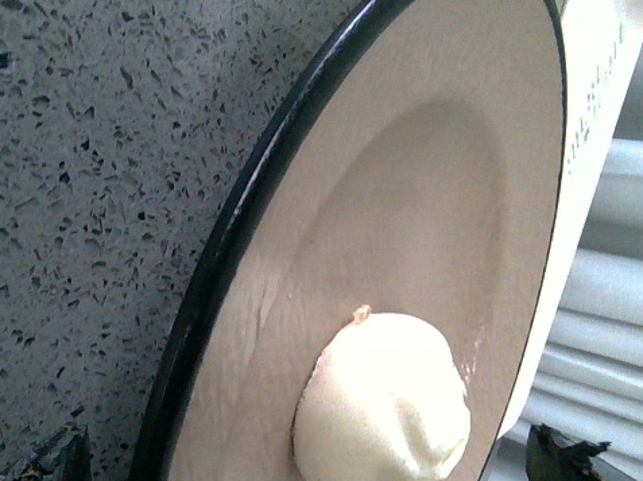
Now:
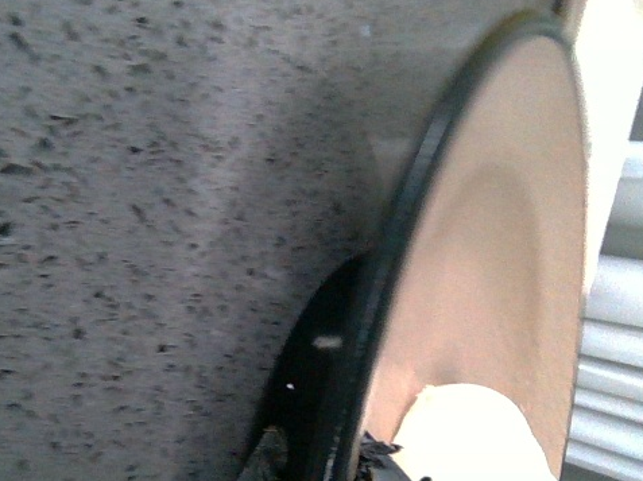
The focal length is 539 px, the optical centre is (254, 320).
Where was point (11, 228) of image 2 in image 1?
[9, 59]
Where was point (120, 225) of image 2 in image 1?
[109, 85]
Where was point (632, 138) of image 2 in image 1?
[616, 136]
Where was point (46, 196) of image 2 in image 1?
[43, 38]
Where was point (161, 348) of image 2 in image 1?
[139, 214]
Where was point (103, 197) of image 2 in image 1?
[94, 53]
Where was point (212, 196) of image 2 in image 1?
[195, 80]
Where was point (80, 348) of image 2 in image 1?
[64, 191]
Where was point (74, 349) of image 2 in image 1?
[59, 191]
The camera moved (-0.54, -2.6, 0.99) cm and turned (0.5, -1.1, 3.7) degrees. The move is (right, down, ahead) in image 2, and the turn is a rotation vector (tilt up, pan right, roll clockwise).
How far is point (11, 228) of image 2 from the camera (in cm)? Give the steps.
In image 1: (9, 59)
Lens distortion: small
Without the rotation = (9, 59) rotated by (-0.5, 1.1, -3.7) degrees = (6, 83)
Parallax in y = 83 - 228 = -145 px
Pixels from centre = 83 - 320 = -237 px
Depth = (focal length × move down - pixels from centre × move ahead) / parallax = (539 × (-2.6) - (-237) × 0.99) / (-145) = (-1401.4 - (-234.63)) / (-145) = -1166.77 / (-145) = 8.0 cm
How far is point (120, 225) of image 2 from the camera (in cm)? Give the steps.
In image 1: (109, 85)
Lens distortion: small
Without the rotation = (109, 85) rotated by (-0.5, 1.1, -3.7) degrees = (106, 101)
Parallax in y = 101 - 225 = -124 px
Pixels from centre = 101 - 320 = -219 px
Depth = (focal length × move down - pixels from centre × move ahead) / parallax = (539 × (-2.6) - (-219) × 0.99) / (-124) = (-1401.4 - (-216.81)) / (-124) = -1184.59 / (-124) = 9.6 cm
